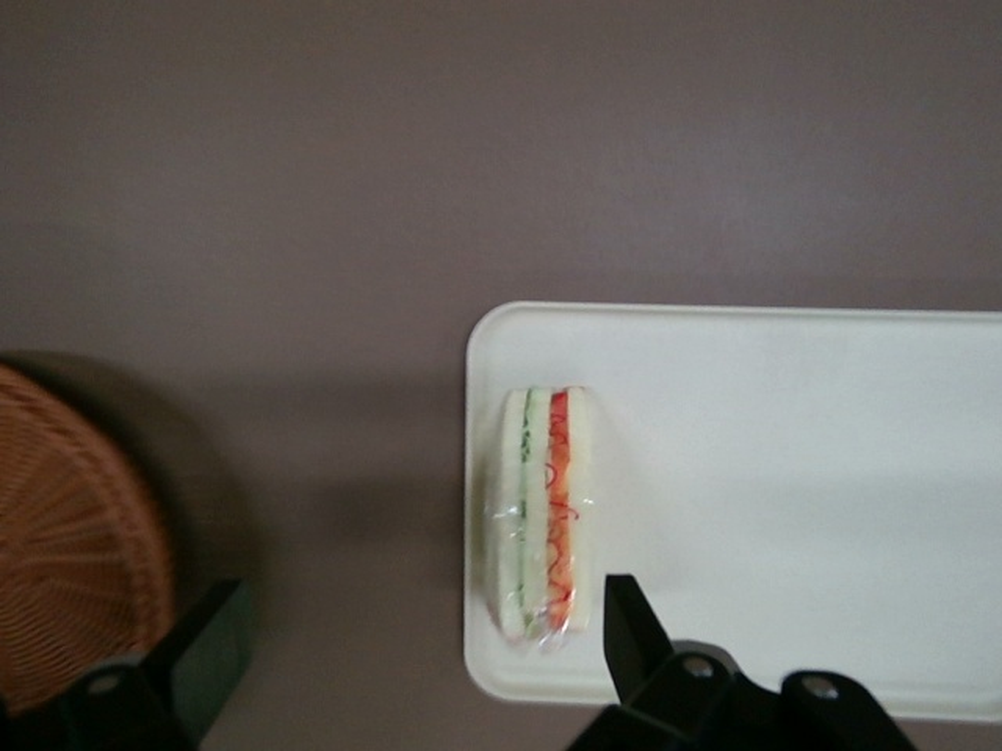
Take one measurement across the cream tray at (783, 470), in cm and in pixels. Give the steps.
Actual size ≈ 22.6 cm
Edges: (730, 653), (738, 309)
Size in pixels = √((738 − 730)² + (653 − 309)²) = 344 px
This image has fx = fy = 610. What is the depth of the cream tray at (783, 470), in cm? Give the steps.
Distance from the camera = focal length × actual size ÷ size in pixels = 610 × 22.6 ÷ 344 = 40.1 cm
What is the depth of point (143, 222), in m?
0.379
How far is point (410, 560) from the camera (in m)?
0.405
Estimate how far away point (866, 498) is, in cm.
38.1
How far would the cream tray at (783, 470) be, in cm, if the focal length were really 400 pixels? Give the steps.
Distance from the camera = focal length × actual size ÷ size in pixels = 400 × 22.6 ÷ 344 = 26.3 cm
